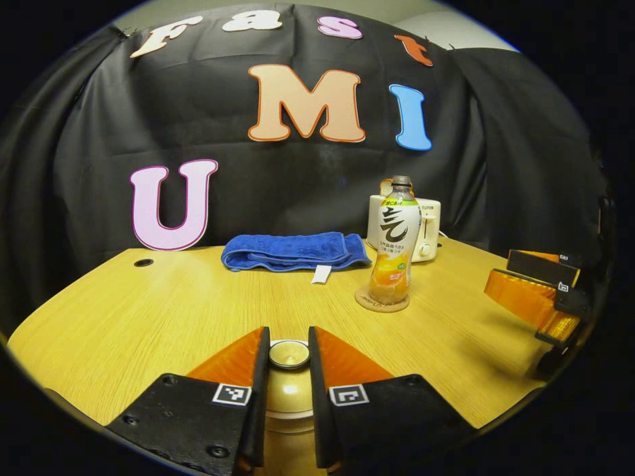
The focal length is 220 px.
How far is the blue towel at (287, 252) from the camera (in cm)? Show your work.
Actual span ≈ 35.0 cm
Endpoints: (221, 254), (363, 250)
Span in the image = √((363 − 221)² + (254 − 250)²) = 142 px
Depth = focal length × actual span ÷ span in the image = 220 × 35.0 ÷ 142 = 54.2 cm
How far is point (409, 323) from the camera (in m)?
0.256
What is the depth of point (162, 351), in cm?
19.1
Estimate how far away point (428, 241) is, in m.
0.472
